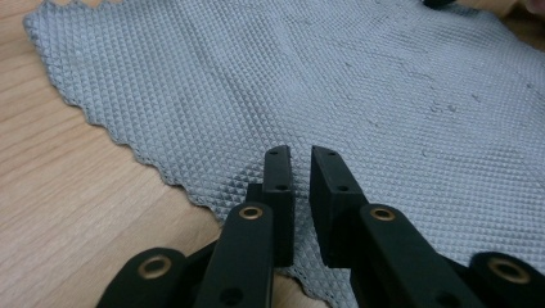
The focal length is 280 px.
Question: distance camera the spot at (477, 80)
Tell me briefly.
Answer: Roughly 18.0 cm.

Question: If you stretched a string from the spot at (72, 200) straight to the spot at (61, 253), how long would it be? Tell me briefly.
Answer: I'd say 1.8 cm.

Question: Say the depth of the spot at (61, 253). Tell me briefly.
Answer: 9.0 cm from the camera.

Question: How far is the spot at (72, 200) from me, looking through this camera? Tell me briefly.
Answer: It's about 9.8 cm away.

